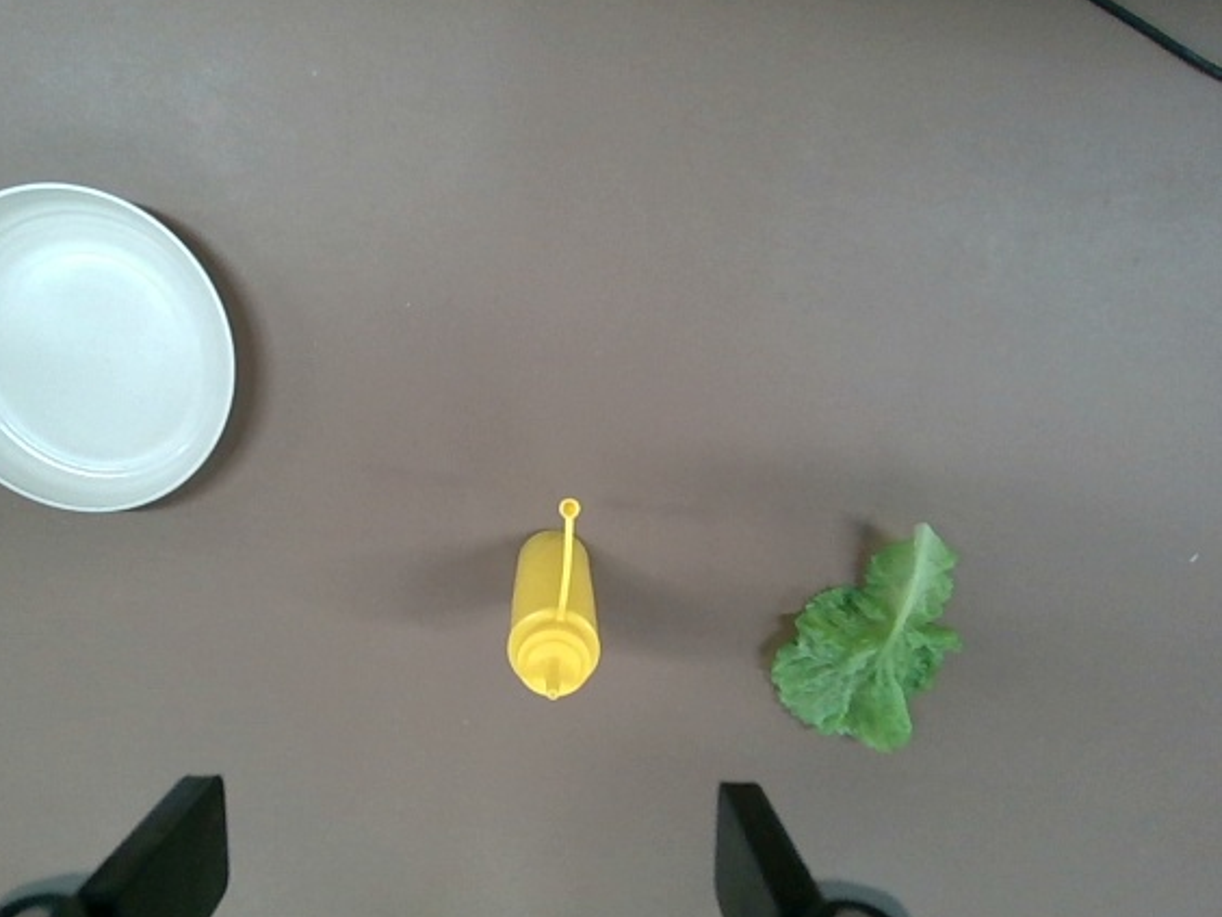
[request] What's the minimum gripper opening that fits around the leaf? Tell me briefly.
[reply] Maybe 100 millimetres.
